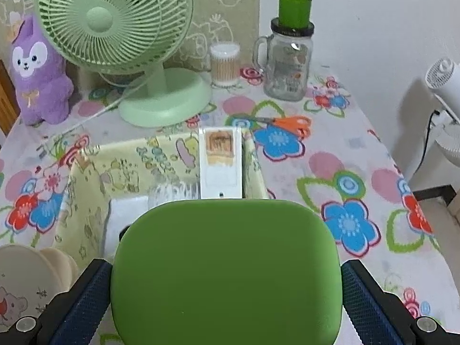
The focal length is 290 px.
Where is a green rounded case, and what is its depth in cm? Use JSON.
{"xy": [227, 290], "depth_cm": 10.1}
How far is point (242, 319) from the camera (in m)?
0.097
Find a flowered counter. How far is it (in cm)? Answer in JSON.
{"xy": [362, 161], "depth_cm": 40.8}
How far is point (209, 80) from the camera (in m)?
0.556
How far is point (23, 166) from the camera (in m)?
0.425
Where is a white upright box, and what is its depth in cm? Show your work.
Pixel: (222, 164)
Edge pixels: (199, 163), (242, 162)
Span in pixels = √((242 − 199)² + (163 − 162)²) = 43 px
Real span ≈ 4.4 cm
Depth = focal length × real span / span in pixels = 290 × 4.4 / 43 = 29.7 cm
